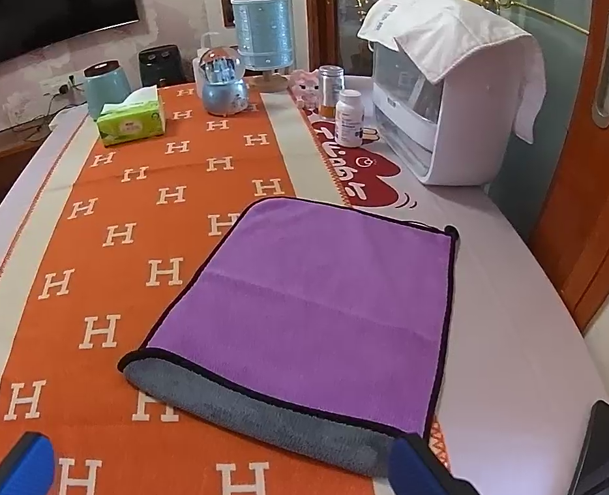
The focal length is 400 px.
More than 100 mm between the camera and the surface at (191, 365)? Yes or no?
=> yes
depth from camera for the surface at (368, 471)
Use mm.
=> about 285 mm
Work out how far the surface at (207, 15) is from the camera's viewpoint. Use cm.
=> about 194.8 cm
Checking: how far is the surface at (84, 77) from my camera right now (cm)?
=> about 79.1 cm
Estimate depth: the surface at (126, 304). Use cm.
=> about 41.8 cm
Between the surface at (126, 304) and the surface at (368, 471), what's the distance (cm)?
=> about 31.5 cm
